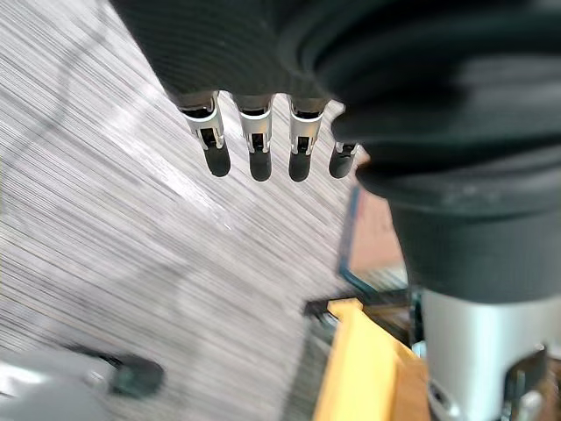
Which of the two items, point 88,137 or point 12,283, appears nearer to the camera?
point 12,283

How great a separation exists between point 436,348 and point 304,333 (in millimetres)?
714

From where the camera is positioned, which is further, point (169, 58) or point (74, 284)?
point (74, 284)

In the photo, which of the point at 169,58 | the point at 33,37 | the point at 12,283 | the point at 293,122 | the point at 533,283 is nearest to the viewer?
the point at 533,283

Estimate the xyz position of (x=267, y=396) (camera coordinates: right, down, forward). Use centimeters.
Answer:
(-4.8, 41.1, 61.0)

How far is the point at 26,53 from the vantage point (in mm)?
555

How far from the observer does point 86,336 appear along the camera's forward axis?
468 millimetres

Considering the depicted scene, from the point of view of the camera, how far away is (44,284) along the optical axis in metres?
0.46

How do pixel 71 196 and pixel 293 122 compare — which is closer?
pixel 293 122

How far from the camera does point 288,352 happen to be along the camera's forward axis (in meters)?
0.68

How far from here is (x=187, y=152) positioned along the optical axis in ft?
2.28

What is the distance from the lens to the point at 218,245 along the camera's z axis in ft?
2.16

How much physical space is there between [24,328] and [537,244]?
0.63 meters

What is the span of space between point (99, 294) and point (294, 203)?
0.56 metres

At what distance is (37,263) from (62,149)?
23.5 cm

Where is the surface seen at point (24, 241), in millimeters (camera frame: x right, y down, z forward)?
(-463, 41, 461)

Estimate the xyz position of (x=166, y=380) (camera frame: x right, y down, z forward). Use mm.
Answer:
(-236, 314, 513)

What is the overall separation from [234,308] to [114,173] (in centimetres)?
40.6

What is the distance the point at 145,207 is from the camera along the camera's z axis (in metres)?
0.59

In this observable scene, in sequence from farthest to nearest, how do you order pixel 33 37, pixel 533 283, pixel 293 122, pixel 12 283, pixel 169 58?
1. pixel 33 37
2. pixel 12 283
3. pixel 293 122
4. pixel 169 58
5. pixel 533 283

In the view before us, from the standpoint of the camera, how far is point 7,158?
485 millimetres

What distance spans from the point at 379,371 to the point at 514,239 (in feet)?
2.09

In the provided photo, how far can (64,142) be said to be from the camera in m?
0.55
